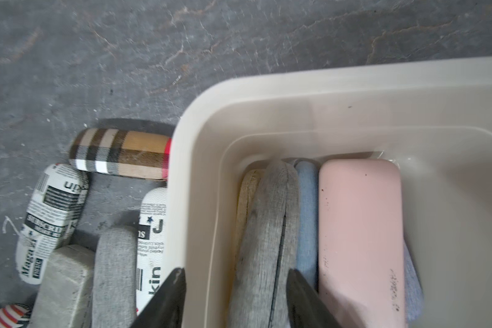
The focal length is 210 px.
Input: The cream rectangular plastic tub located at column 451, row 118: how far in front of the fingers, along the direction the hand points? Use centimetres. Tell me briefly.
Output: Still 6.4 cm.
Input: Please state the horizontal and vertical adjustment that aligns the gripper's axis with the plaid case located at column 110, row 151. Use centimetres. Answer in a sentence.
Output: Aligning the claw with the plaid case located at column 110, row 151 in the gripper frame takes 17.0 cm left and 2.4 cm down.
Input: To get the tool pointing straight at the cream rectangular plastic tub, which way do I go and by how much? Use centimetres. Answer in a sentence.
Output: Move the gripper 13.1 cm right and 5.2 cm up.
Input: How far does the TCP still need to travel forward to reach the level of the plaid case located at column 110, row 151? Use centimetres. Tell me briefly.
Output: 18.5 cm from the fingertips.
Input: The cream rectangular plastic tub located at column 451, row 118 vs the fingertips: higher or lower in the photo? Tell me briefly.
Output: In the photo, the cream rectangular plastic tub located at column 451, row 118 appears higher than the fingertips.
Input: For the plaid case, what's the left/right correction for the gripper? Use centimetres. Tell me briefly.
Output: Should be 17.0 cm left.
